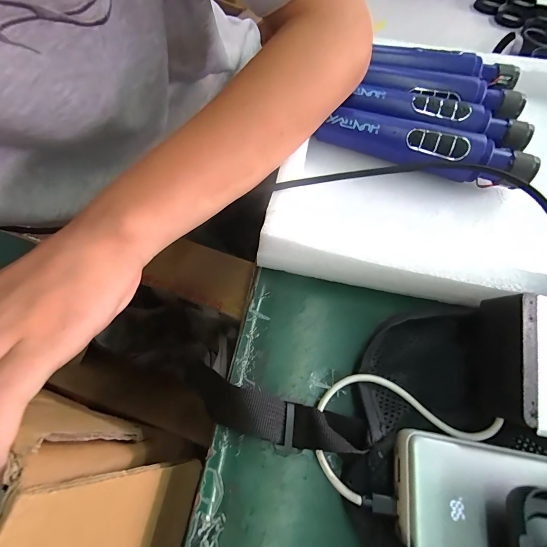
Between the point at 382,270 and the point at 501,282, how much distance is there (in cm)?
7.9

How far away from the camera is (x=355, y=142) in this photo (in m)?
0.264

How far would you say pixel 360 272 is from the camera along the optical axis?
0.222 metres

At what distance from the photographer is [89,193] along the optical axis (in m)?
0.294

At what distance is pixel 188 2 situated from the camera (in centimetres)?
25.0

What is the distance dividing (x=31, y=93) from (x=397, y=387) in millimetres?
301

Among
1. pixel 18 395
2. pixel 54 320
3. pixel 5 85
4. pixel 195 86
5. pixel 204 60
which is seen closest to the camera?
pixel 18 395

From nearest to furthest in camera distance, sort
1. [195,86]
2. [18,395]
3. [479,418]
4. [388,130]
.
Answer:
[18,395]
[479,418]
[388,130]
[195,86]

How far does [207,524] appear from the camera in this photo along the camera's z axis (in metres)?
0.175

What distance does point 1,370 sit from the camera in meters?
0.115

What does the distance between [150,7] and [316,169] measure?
173mm

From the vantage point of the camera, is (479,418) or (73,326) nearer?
(73,326)

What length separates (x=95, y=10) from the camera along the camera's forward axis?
0.174 metres

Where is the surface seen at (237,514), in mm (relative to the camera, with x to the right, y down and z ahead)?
(-22, 148, 180)

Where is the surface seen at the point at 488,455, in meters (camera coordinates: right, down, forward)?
(0.128, 0.109, 0.175)

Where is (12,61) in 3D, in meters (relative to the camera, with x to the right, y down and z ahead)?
(-0.149, -0.121, 0.167)

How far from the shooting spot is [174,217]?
0.191 metres

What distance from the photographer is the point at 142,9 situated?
218 mm

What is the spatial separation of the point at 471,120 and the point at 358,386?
251 millimetres

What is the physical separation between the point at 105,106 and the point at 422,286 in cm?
27.7

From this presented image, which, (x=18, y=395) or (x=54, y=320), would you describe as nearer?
(x=18, y=395)

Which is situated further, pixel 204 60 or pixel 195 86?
pixel 195 86
